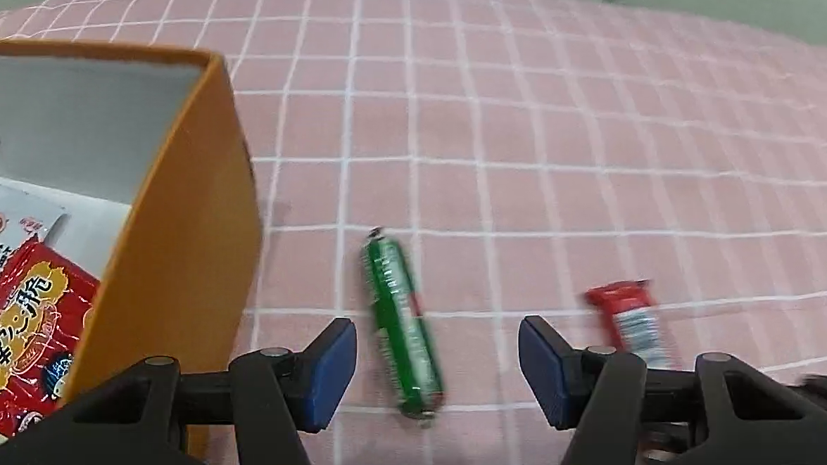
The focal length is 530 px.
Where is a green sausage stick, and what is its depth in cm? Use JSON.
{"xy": [404, 326], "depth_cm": 22.0}
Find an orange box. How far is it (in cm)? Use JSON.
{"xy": [180, 227], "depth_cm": 15.5}
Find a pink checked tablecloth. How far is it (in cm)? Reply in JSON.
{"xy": [576, 126], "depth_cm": 33.1}
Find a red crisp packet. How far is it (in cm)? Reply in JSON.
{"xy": [11, 339], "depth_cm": 15.1}
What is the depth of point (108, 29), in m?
0.341
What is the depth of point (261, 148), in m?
0.289
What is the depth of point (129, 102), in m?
0.186
